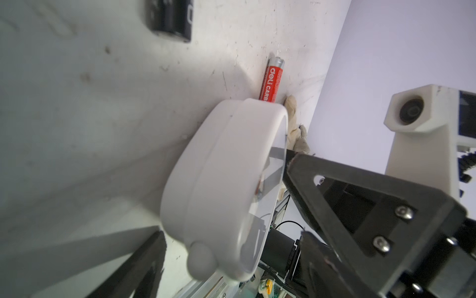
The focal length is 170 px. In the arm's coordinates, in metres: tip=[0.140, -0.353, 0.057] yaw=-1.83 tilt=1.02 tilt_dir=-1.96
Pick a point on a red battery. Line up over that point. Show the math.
Red battery: pixel (273, 73)
Going straight down, the gripper lands at: (187, 210)
Offset right in the image ~ 0.104 m
Offset up in the image ~ 0.065 m
Image right, in the arm's axes = (cos(yaw), sin(yaw)) = (cos(-1.83), sin(-1.83)) = (-0.256, -0.967)
Image up, in the arm's axes = (-sin(yaw), cos(yaw)) = (0.967, -0.256)
Move = offset right * image right + offset up * image up = 0.104 * (-0.256, -0.967) + 0.065 * (0.967, -0.256) = (0.036, -0.117) m
Target = tip + move = (0.140, -0.353) + (0.036, -0.117) = (0.176, -0.470) m
Length of the move = sqrt(0.036**2 + (-0.117)**2) = 0.122 m
Already lined up (within 0.02 m)? 0.122 >= 0.02, so no
